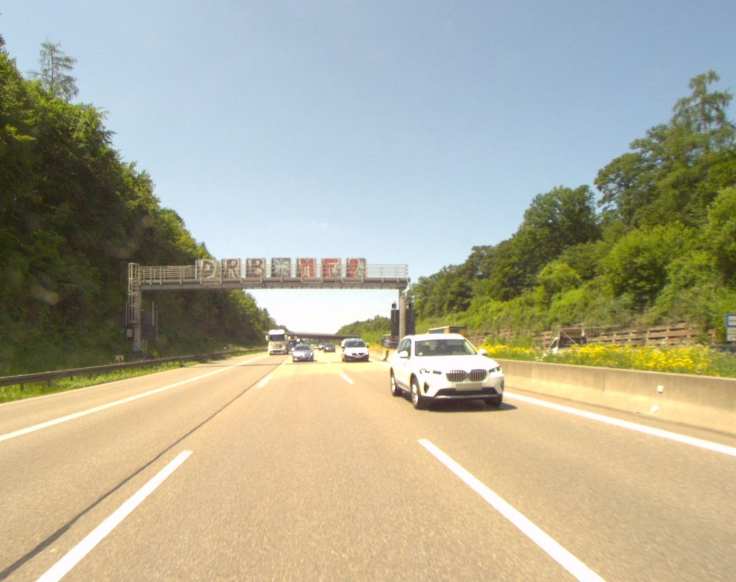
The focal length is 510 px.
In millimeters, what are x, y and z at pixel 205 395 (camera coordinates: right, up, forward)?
(-5598, -3533, 16585)

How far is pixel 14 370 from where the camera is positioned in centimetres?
2074

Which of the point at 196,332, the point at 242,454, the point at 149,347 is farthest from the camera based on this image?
the point at 196,332

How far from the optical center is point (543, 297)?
68807mm

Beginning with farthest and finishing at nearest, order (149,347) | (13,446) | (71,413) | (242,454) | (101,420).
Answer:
1. (149,347)
2. (71,413)
3. (101,420)
4. (13,446)
5. (242,454)

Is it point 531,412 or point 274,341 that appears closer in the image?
point 531,412

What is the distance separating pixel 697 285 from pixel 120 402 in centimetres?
4378

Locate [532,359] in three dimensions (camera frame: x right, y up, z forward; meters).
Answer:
(4.94, -2.18, 16.55)

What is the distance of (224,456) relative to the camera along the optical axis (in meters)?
7.32

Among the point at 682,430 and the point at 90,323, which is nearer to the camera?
the point at 682,430

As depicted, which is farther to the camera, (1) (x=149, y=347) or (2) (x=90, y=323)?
(1) (x=149, y=347)

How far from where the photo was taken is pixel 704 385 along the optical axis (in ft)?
28.7

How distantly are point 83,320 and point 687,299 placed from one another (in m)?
47.2

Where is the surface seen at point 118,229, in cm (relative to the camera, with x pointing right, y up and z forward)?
(-2352, 570, 4617)

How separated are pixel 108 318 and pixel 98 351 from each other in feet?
38.6

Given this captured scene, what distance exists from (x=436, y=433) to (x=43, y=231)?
3578 centimetres

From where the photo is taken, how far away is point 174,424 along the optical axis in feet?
34.5

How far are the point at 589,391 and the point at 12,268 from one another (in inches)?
1200

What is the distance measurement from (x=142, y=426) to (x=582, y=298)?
2248 inches

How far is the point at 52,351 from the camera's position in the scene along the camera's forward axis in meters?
26.3

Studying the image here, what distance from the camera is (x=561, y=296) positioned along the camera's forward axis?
65315 millimetres

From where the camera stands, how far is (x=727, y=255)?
41.0 metres

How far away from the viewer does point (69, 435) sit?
9.13 meters
